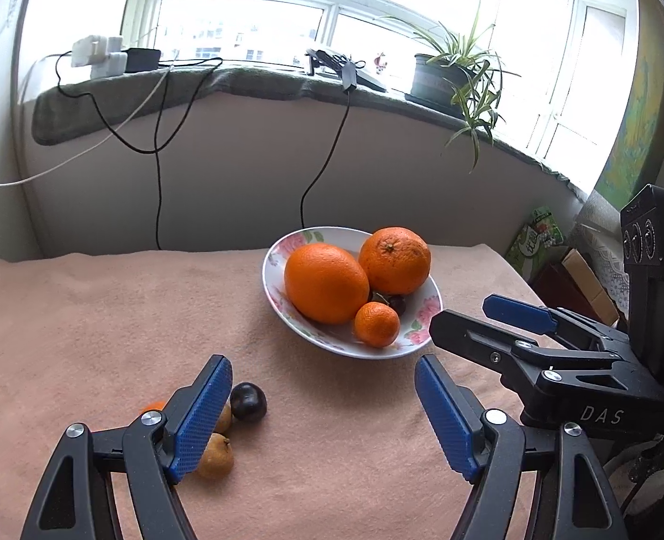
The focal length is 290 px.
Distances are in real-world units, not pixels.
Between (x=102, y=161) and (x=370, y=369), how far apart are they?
1.437 feet

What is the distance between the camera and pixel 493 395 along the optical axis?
231mm

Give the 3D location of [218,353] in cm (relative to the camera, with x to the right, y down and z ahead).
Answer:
(-9.0, 6.5, 21.0)

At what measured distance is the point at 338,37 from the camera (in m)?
0.909

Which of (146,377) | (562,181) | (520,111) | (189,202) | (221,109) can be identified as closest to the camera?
(146,377)

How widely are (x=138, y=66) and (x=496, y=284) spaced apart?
635 millimetres

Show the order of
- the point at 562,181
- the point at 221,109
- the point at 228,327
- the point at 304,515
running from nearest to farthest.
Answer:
the point at 304,515
the point at 228,327
the point at 221,109
the point at 562,181

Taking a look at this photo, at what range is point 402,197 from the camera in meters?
0.532

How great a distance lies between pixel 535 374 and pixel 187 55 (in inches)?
50.79

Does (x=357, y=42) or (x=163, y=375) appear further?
(x=357, y=42)

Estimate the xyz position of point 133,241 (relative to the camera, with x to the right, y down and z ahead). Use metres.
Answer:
(-0.319, -0.050, 0.389)

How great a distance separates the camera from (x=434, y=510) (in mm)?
141

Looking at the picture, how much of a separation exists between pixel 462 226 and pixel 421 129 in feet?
0.947

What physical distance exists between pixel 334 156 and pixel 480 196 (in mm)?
385

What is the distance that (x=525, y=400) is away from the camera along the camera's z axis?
0.076 metres

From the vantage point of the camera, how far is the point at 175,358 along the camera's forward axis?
0.645ft

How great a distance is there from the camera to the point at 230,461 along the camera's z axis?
137mm

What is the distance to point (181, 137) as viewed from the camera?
12.98 inches

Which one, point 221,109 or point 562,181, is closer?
point 221,109

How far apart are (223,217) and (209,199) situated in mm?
39

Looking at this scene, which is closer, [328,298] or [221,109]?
[328,298]

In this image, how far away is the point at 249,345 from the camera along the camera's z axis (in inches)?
8.85

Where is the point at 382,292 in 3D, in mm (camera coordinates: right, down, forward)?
(49, 21, 277)
